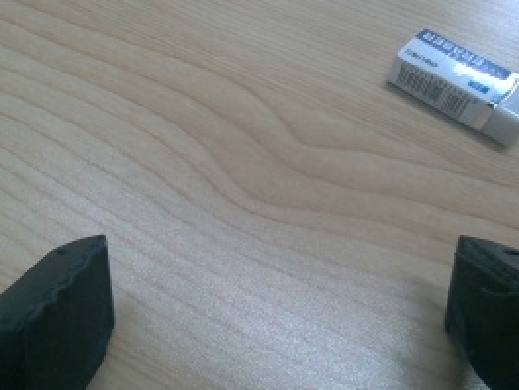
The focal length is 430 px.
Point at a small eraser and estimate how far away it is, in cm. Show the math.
Pixel: (463, 83)
Endpoints: (452, 115), (483, 56)
Span in the image = sqrt((483 - 452)^2 + (115 - 56)^2) = 67 px
Physical span: about 1.9 cm
Distance = focal length * physical span / span in the image = 430 * 1.9 / 67 = 12.2 cm
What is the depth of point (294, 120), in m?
0.13
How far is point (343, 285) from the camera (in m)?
0.11
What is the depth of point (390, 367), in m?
0.10
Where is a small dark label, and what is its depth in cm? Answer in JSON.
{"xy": [443, 44], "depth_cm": 13.2}
